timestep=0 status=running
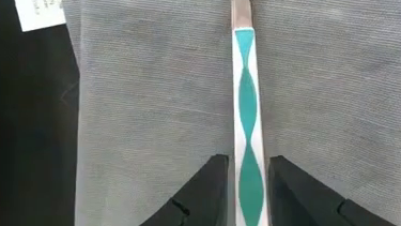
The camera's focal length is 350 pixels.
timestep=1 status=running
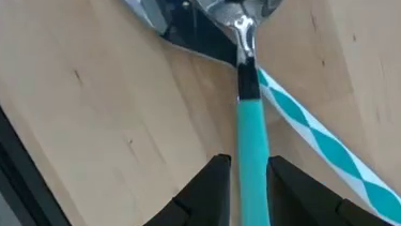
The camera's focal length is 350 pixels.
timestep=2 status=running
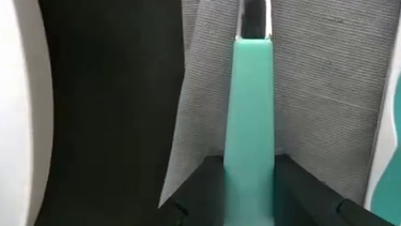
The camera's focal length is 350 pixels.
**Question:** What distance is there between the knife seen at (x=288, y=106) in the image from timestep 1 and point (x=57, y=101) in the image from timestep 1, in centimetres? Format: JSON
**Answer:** {"answer_cm": 9.4}

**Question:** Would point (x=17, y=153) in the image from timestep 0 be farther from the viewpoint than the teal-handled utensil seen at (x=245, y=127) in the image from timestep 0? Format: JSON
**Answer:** {"answer": true}

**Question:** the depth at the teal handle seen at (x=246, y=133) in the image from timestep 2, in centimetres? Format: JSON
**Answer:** {"answer_cm": 9.2}

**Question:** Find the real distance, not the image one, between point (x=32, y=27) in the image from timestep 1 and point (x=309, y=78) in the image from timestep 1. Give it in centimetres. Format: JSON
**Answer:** {"answer_cm": 11.2}

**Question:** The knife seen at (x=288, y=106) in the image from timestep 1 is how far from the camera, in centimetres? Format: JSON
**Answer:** {"answer_cm": 14.0}

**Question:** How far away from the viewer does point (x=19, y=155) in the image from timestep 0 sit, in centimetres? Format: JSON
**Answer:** {"answer_cm": 16.0}

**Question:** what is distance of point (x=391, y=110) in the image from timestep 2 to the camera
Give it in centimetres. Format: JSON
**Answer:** {"answer_cm": 8.3}

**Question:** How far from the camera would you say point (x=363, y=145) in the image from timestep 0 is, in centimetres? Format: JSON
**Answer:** {"answer_cm": 10.8}

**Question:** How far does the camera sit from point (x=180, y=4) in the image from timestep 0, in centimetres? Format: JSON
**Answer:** {"answer_cm": 11.4}

